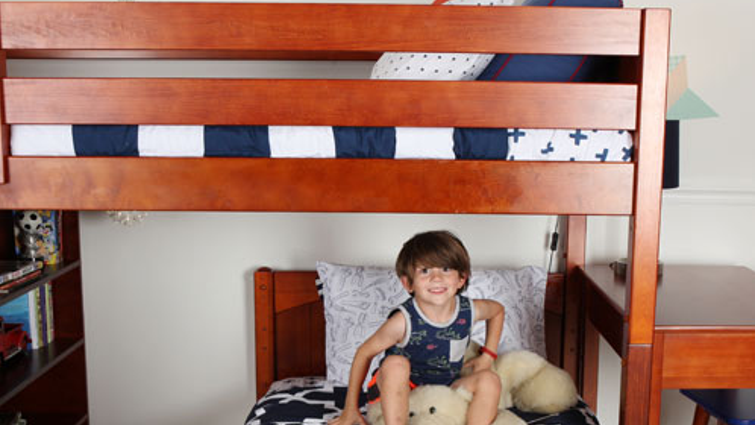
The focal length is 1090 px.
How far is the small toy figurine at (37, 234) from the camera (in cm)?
318.2
